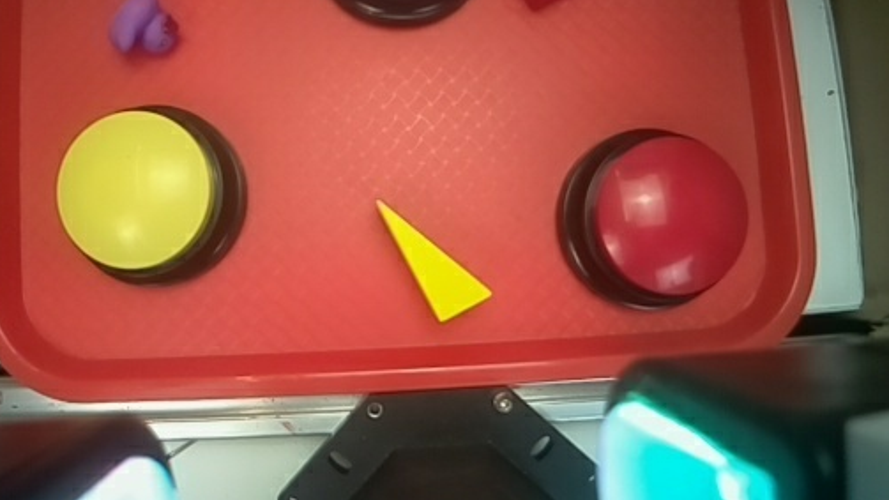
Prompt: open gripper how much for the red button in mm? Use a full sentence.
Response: The red button measures 71 millimeters across.

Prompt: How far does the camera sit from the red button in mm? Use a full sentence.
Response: The red button is at a depth of 256 millimeters.

